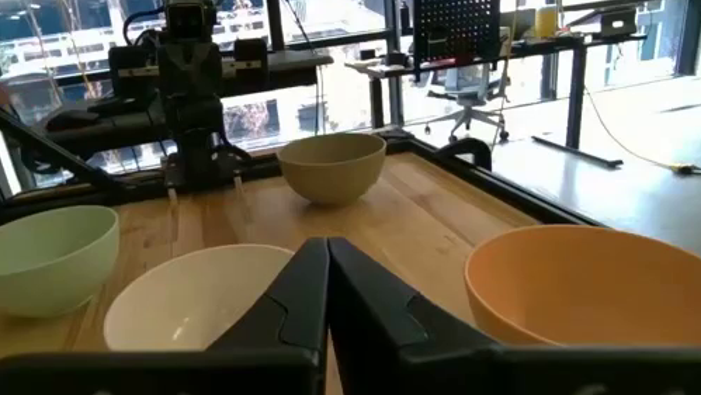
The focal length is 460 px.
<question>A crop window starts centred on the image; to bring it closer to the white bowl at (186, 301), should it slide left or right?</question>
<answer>left</answer>
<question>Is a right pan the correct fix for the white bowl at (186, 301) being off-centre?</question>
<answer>no</answer>
